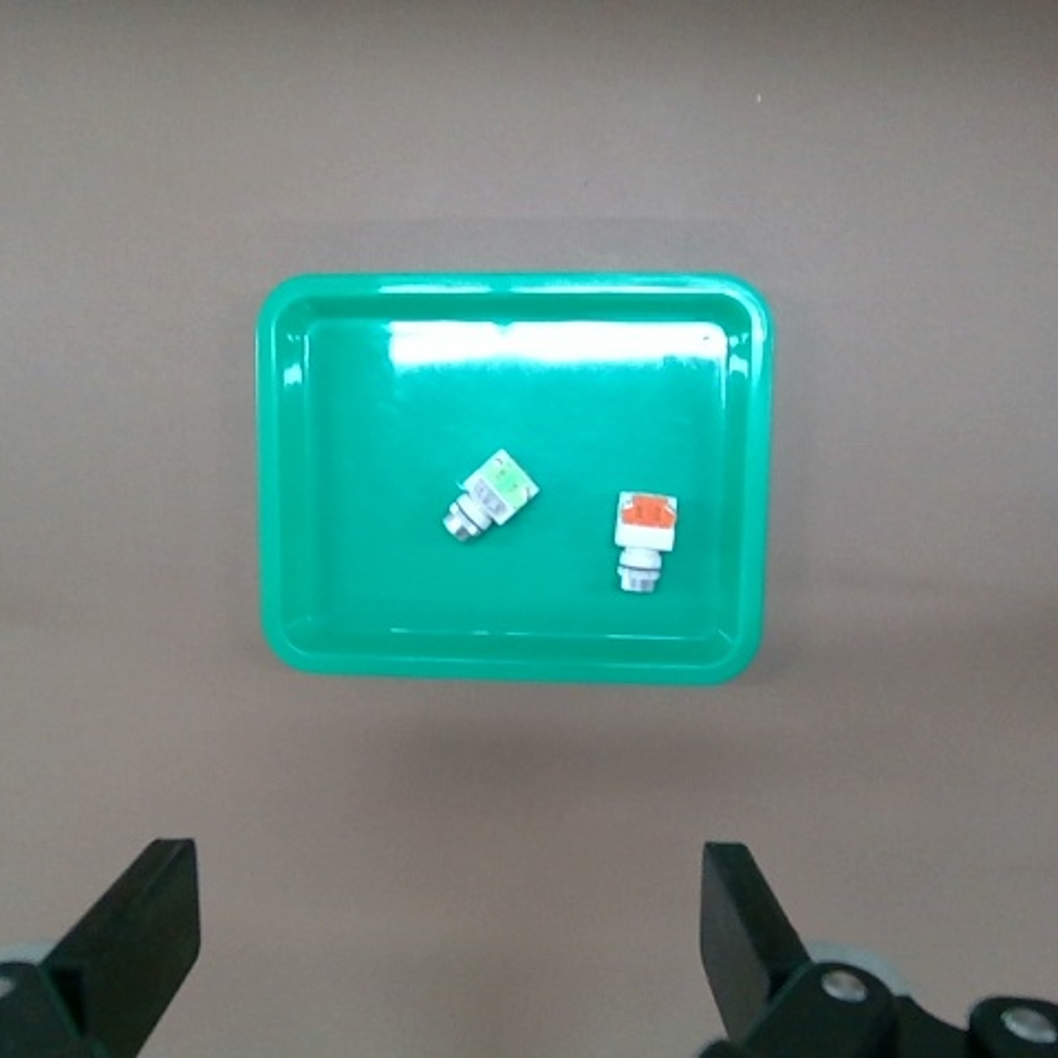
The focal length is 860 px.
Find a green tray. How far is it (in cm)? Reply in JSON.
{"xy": [510, 287], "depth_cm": 54.3}
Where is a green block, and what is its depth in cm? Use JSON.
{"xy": [499, 492], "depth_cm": 55.6}
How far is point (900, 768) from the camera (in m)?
0.585
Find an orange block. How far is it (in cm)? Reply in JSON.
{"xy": [640, 534], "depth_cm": 55.1}
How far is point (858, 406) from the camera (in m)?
0.561
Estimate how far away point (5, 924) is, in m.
0.650
